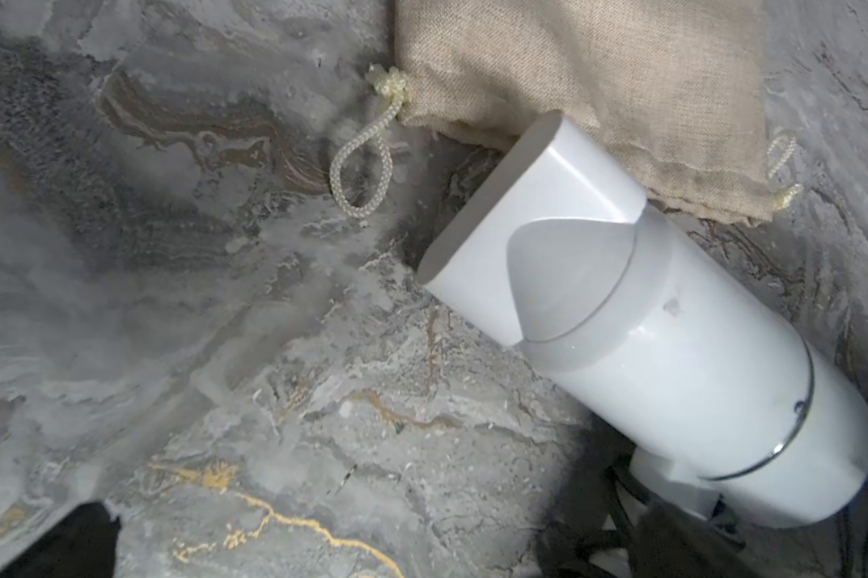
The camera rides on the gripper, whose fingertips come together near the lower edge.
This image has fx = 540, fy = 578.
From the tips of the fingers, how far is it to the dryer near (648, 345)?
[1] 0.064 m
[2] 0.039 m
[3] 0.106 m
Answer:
3
